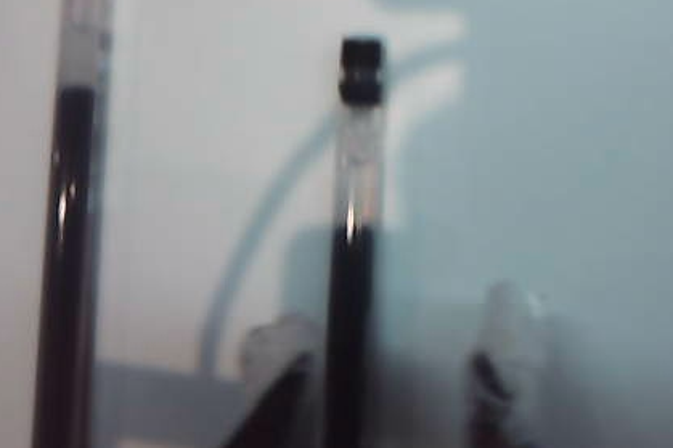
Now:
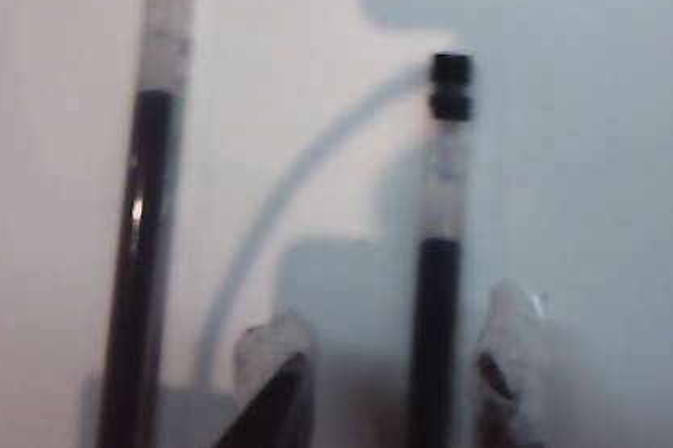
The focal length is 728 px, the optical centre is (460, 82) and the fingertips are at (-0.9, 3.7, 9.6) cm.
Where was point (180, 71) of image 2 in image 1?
[101, 66]
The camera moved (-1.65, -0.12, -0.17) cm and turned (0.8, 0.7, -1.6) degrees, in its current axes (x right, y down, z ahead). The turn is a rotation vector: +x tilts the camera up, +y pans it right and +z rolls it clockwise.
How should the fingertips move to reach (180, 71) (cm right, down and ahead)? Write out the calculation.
Same point in image 1: (101, 66)
Lens distortion: small
Without the rotation = (101, 66) rotated by (-0.8, -0.7, 1.6) degrees = (90, 66)
Shift in x = 90 - 180 = -90 px
Pixels from centre = 90 - 460 = -370 px
Depth = (focal length * move right - pixels from centre * move ahead) / shift = (728 * (-1.65) - (-370) * (-0.17)) / (-90) = (-1201.2 - 62.9) / (-90) = -1264.1 / (-90) = 14.0 cm
Right of the camera = (x - centre x) * depth / focal length = (180 - 460) * 14.0 / 728 = -5.4 cm
Down from the camera = (y - centre y) * depth / focal length = (71 - 82) * 14.0 / 728 = -0.2 cm
From the fingertips = (right, down, depth) - fingertips = (-5.4, -0.2, 14.0) - (-0.9, 3.7, 9.6) = (-4.5, -3.9, 4.4) cm
If I closed now, would that point be between the fingertips? no
